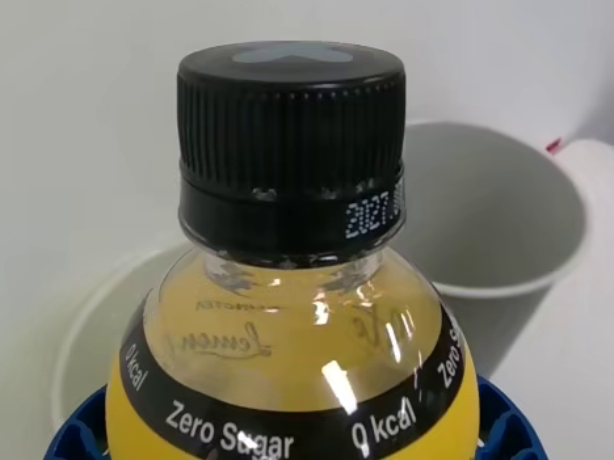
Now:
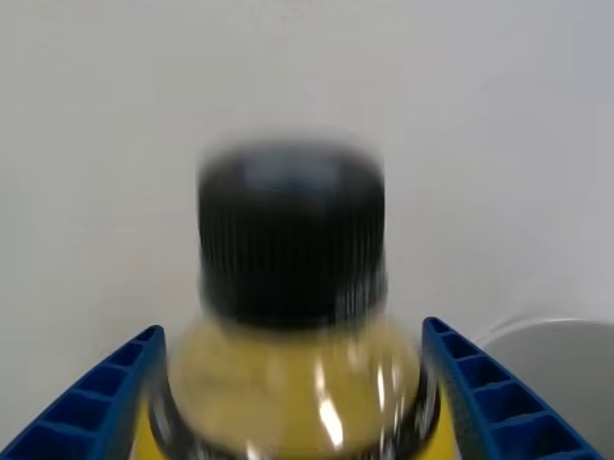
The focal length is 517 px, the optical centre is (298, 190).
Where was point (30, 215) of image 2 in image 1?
[44, 15]
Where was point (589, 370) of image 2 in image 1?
[449, 167]
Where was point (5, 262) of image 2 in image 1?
[30, 45]
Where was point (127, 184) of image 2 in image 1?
out of view
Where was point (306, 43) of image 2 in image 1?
out of view
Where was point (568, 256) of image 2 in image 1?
[436, 80]
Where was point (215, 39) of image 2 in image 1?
out of view
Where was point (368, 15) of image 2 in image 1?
out of view
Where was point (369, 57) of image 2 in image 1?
out of view
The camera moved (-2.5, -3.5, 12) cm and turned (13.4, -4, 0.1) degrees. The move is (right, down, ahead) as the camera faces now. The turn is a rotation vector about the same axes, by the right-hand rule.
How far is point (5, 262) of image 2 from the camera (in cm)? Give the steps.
Match in image 1: (30, 45)
Lens distortion: small
Corrected for the turn = (30, 45) rotated by (-13.4, 4, -0.1) degrees = (83, 173)
Parallax in y = 173 - 262 = -89 px
Pixels from centre = 173 - 190 = -17 px
Depth = (focal length * move down - pixels from centre * move ahead) / parallax = (517 * (-3.5) - (-17) * 12) / (-89) = (-1809.5 - (-204)) / (-89) = -1605.5 / (-89) = 18.0 cm
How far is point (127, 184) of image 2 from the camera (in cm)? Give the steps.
Match in image 1: out of view, so can't triangulate
Estimated depth ≈ 18.5 cm
